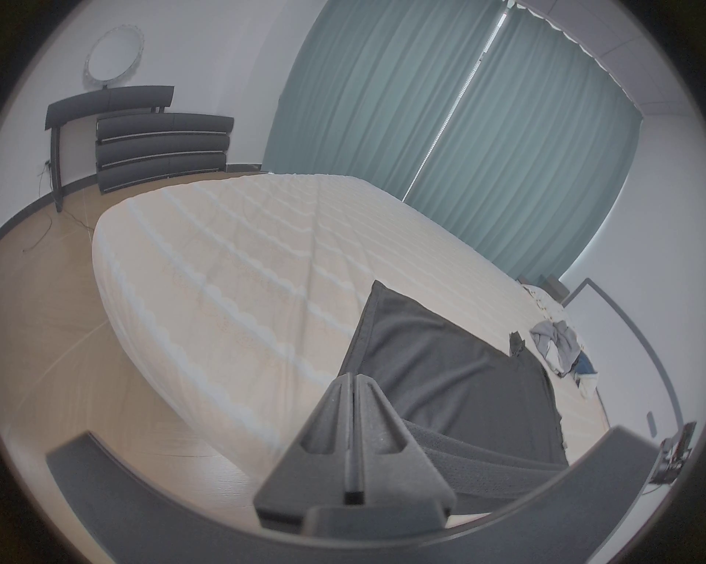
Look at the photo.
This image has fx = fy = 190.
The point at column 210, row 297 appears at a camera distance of 19.1 cm.
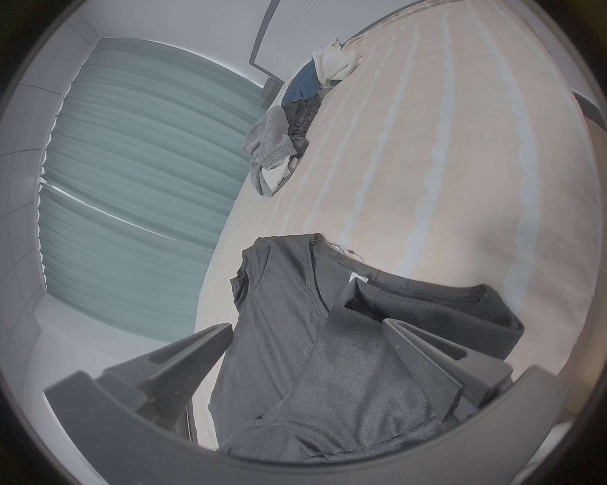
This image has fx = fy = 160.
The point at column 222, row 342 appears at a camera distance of 7.8 cm.
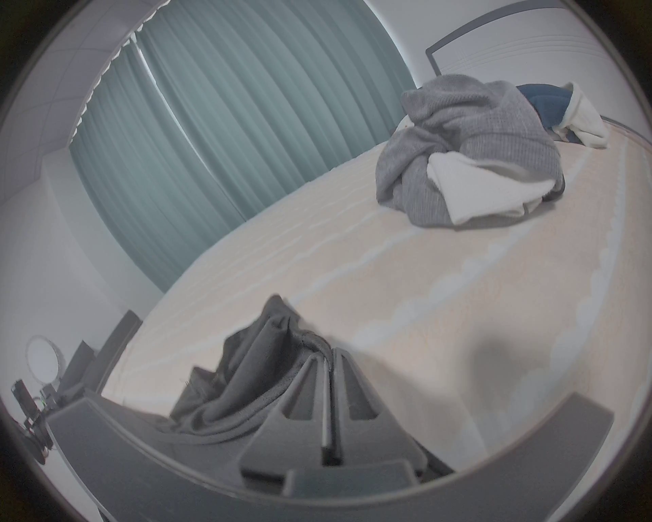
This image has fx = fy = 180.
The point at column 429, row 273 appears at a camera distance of 11.7 cm.
